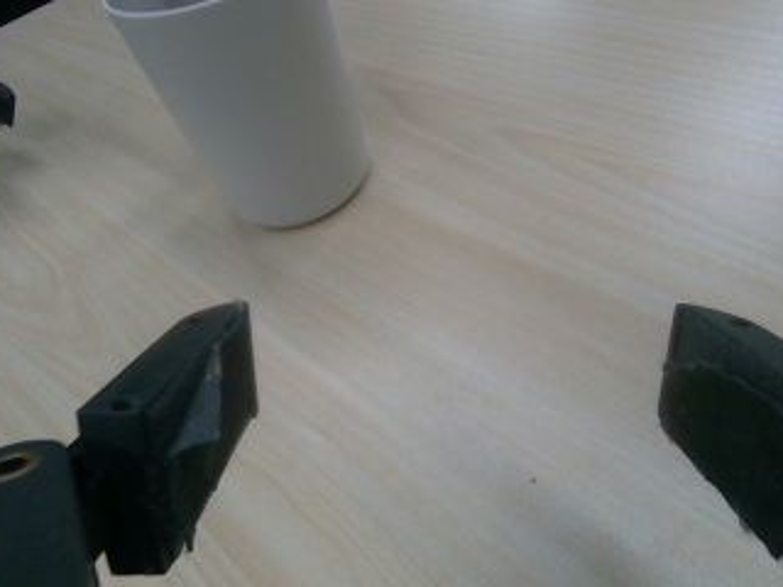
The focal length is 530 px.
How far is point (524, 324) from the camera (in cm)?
18.5
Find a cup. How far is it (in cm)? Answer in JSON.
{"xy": [238, 57], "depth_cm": 18.4}
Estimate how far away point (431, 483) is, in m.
0.157
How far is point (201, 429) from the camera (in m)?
0.075
